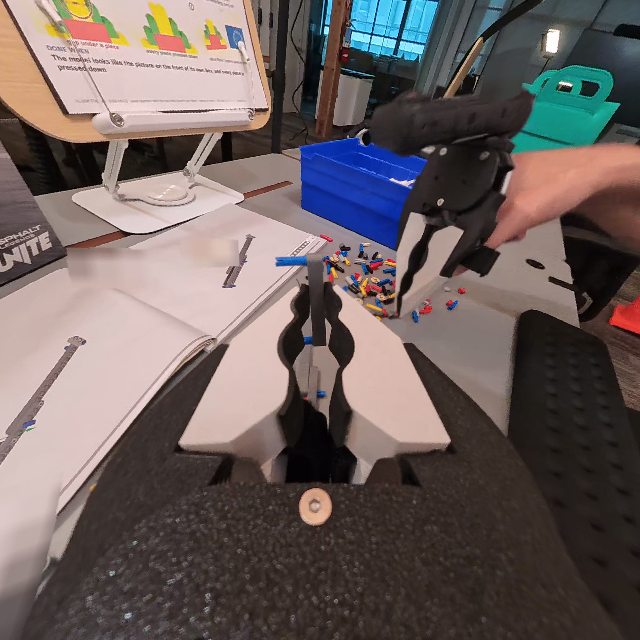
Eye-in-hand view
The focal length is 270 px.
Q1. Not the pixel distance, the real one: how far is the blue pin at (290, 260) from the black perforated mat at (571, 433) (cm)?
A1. 28.1cm.

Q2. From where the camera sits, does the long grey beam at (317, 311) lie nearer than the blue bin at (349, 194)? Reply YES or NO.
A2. YES.

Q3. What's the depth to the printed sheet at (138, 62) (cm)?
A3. 29.5cm.

